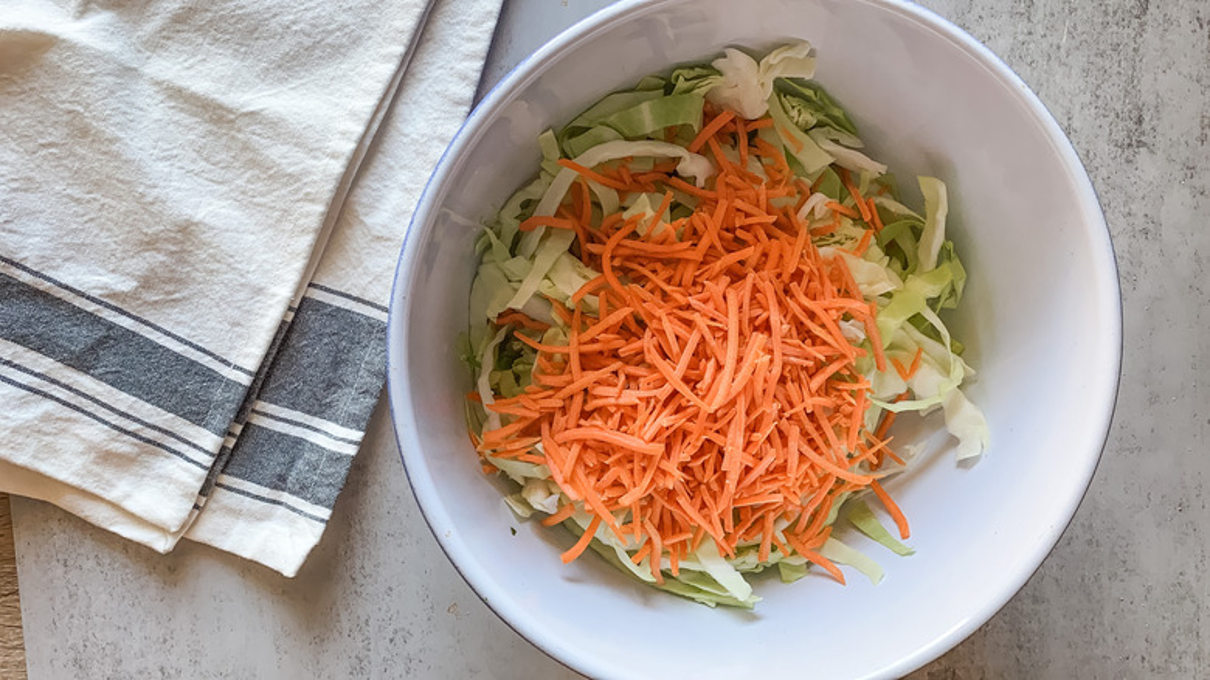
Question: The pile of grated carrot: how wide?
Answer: 159mm

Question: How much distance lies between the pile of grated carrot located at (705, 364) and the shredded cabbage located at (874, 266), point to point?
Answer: 82mm

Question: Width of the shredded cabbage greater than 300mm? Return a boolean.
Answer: false

